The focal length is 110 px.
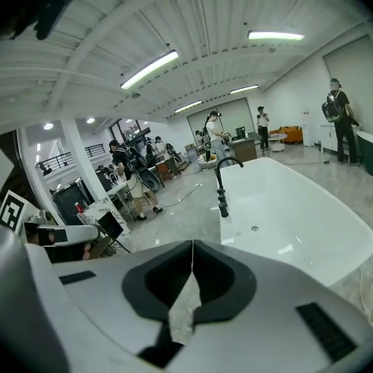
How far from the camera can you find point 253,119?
4.02 m

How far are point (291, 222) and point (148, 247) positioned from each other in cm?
167.8

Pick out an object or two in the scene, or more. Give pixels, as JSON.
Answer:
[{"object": "bathtub", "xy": [299, 212]}]

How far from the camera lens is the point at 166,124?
5.13 meters

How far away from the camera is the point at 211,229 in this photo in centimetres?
128.9

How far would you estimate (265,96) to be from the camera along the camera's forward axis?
10.696ft

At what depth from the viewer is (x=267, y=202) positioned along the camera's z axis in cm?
112.3

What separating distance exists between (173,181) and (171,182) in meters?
0.08

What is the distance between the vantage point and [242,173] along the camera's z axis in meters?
1.33

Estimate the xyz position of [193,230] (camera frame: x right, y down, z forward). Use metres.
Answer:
(0.088, 0.584, 1.391)

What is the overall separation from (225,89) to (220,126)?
1.63 m

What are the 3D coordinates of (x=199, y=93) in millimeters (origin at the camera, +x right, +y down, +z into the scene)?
(494, -3701, 3597)

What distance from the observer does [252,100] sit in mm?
3630

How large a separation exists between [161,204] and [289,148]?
433.8 cm

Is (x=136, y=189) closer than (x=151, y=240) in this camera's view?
No

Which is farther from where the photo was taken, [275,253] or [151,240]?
[151,240]

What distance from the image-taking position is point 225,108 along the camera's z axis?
4210 millimetres

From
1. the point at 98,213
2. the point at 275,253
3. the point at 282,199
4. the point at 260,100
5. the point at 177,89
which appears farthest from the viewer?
the point at 260,100
